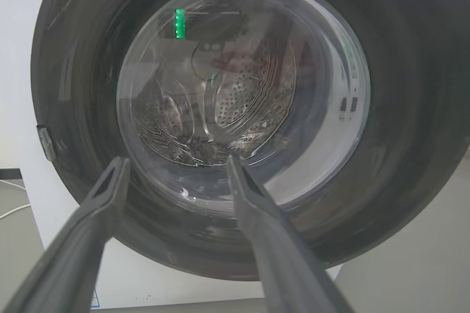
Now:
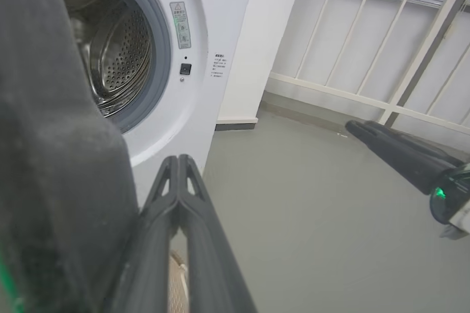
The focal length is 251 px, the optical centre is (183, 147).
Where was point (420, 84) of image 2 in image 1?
out of view
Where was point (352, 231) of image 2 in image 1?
out of view
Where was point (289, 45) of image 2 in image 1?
hidden
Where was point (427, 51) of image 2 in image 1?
out of view
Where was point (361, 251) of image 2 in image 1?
out of view
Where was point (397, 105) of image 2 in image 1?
out of view
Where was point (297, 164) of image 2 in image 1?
[455, 219]
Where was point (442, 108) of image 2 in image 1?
out of view
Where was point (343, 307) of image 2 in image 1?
out of view
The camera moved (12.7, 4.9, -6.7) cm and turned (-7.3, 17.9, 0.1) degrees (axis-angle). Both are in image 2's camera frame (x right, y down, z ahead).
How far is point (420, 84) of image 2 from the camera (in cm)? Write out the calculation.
In image 1: out of view, so can't triangulate
Depth by eye ≈ 157.5 cm
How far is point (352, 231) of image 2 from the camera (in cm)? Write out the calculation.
In image 1: out of view, so can't triangulate
Depth by eye ≈ 88.8 cm
